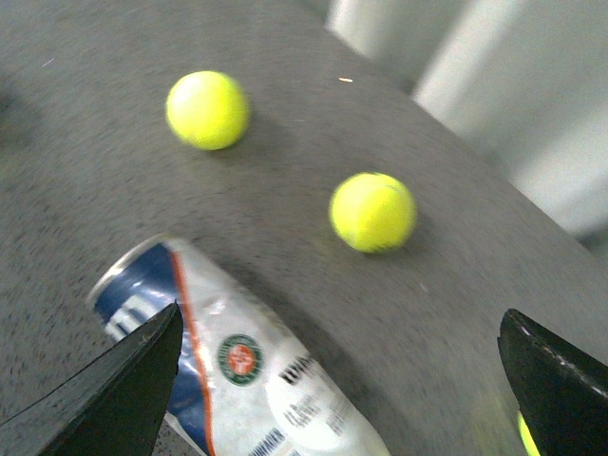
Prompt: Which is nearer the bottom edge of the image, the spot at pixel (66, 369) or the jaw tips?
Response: The spot at pixel (66, 369) is closer to the bottom edge than the jaw tips.

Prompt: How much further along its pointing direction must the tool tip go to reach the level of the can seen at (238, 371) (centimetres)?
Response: About 6.6 cm along the axis.

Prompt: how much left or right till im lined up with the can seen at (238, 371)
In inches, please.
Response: Probably 1.7 in to the left.

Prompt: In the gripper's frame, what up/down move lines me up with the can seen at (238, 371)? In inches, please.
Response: The gripper should go 4.0 in down.

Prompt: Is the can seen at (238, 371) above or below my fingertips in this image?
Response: In the image, the can seen at (238, 371) is below the fingertips.

